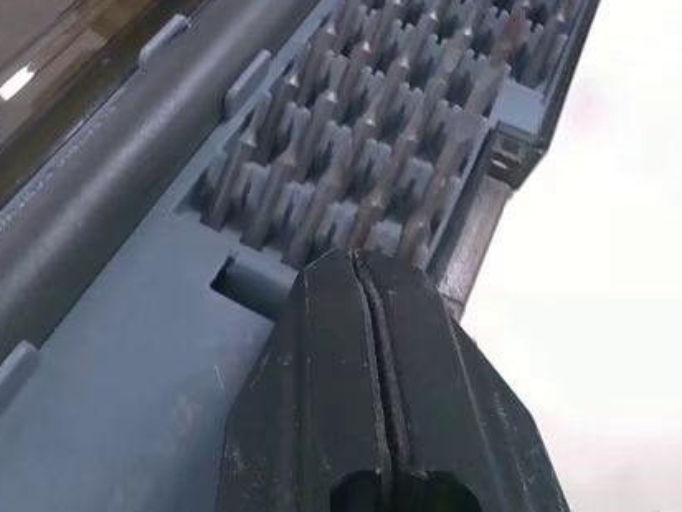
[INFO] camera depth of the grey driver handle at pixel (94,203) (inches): 3.8
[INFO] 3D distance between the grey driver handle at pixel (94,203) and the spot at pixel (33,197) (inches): 0.4
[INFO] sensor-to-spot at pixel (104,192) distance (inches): 3.9
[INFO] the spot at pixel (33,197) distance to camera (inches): 3.7
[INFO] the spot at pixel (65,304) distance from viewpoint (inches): 3.7
